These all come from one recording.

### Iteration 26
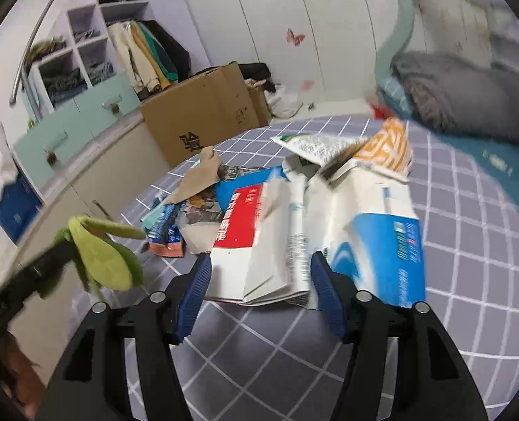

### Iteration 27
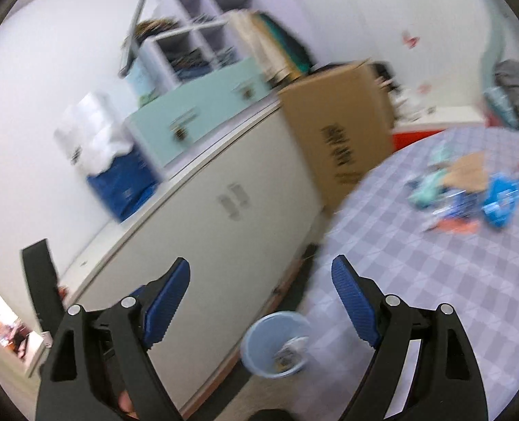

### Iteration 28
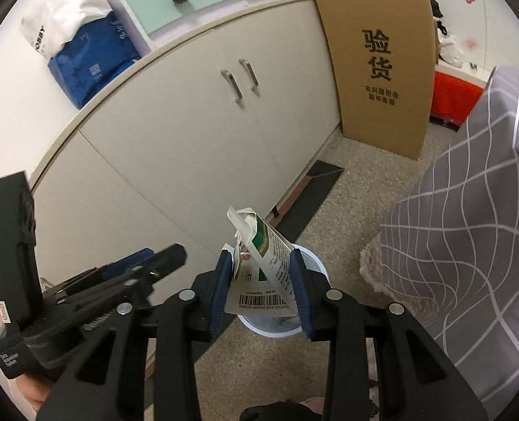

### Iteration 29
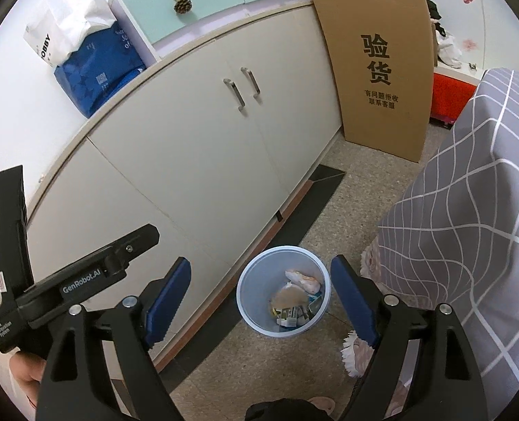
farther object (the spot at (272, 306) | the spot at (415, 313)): the spot at (272, 306)
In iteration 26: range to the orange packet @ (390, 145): 16 cm
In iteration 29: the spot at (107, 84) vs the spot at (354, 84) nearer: the spot at (107, 84)
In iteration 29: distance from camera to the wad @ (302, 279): 66 cm
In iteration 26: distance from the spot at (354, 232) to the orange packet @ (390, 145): 10 cm
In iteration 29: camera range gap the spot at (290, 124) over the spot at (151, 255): 20 cm
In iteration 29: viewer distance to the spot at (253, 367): 63 cm
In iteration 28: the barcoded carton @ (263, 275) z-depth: 11 cm
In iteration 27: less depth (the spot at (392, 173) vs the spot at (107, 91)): the spot at (392, 173)
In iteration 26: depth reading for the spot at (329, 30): 90 cm
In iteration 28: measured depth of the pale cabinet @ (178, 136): 45 cm
